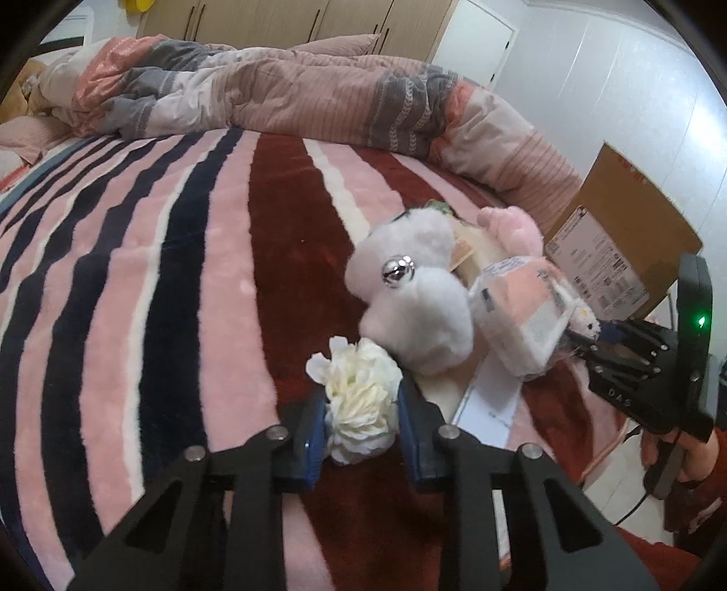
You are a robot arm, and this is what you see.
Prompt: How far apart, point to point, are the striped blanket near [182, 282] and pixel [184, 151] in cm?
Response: approximately 29.1 centimetres

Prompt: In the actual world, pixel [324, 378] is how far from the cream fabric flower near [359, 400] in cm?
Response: approximately 1.9 centimetres

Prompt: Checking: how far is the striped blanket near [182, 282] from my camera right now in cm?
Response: approximately 14.0 centimetres

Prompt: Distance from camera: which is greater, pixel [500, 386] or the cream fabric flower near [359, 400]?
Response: pixel [500, 386]

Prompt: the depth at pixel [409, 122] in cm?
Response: approximately 41.5 centimetres

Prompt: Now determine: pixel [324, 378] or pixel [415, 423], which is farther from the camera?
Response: pixel [324, 378]

